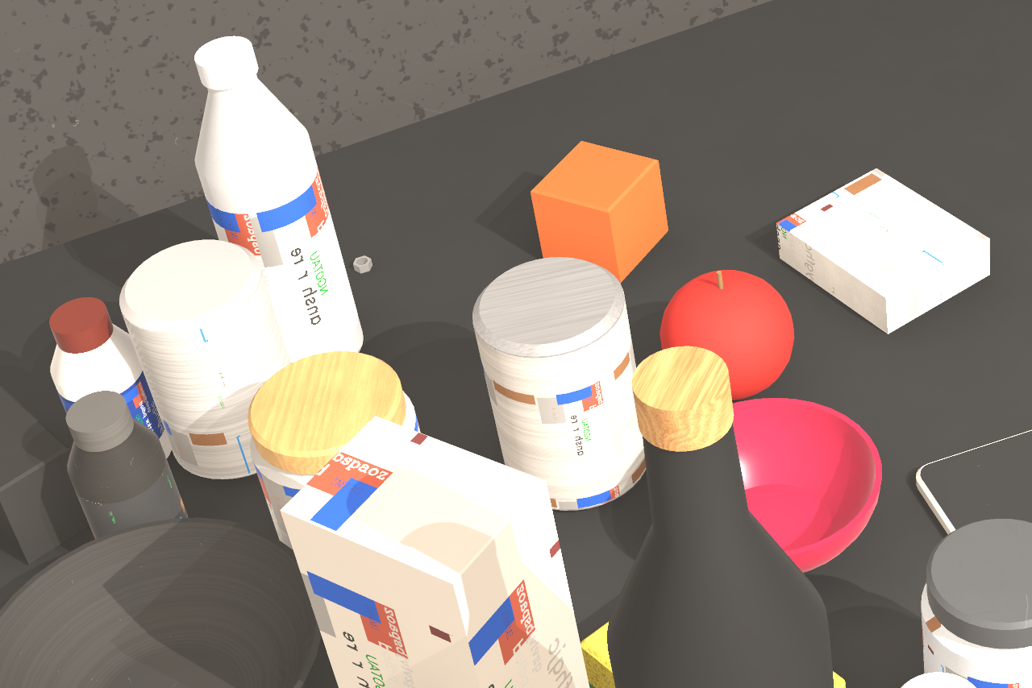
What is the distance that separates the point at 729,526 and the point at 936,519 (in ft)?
1.160

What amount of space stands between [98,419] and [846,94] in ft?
1.737

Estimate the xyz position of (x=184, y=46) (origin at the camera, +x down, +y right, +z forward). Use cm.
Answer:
(-18.6, -20.7, 126.9)

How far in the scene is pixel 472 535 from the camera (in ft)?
2.556

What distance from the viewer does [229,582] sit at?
98.9cm

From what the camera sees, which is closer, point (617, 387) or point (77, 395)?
point (617, 387)

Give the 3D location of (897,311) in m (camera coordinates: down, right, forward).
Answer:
(-0.017, 0.202, 1.076)

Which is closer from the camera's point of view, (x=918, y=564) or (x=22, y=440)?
(x=918, y=564)

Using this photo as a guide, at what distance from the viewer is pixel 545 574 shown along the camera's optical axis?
81.7cm

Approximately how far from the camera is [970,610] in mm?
787

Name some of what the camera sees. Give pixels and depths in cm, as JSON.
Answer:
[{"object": "bottle", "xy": [272, 201], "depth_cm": 105.3}, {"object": "nut", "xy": [362, 264], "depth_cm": 120.5}]

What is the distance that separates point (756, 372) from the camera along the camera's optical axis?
1027 mm

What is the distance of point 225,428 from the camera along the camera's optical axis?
1050mm

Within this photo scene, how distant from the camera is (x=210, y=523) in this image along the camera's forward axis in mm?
989

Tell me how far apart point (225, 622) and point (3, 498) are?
0.442 ft

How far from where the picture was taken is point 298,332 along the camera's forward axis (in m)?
1.107

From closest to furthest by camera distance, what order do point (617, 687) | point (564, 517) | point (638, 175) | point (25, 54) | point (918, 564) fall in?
point (617, 687) → point (918, 564) → point (564, 517) → point (638, 175) → point (25, 54)

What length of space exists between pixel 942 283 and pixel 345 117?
440mm
